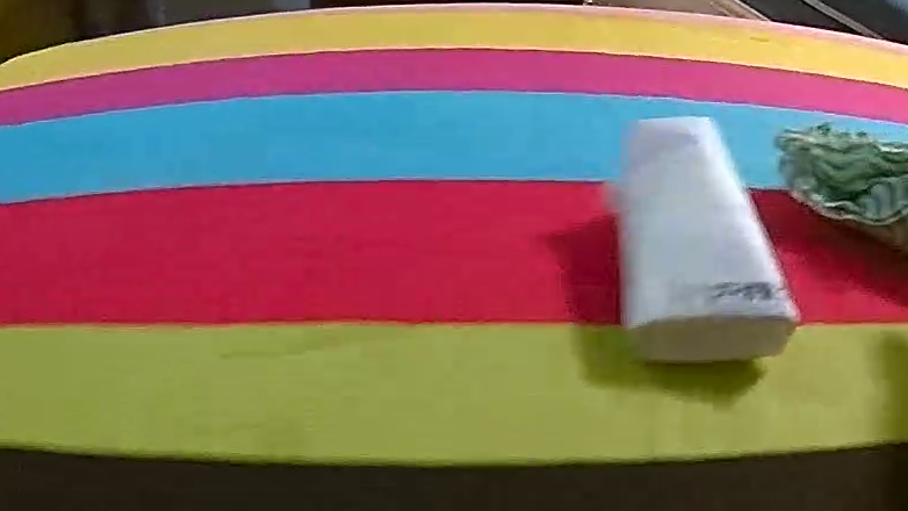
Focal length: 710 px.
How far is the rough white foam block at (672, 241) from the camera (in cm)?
18.6
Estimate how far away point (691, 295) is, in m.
0.169
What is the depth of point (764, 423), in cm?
17.0
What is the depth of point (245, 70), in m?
0.283
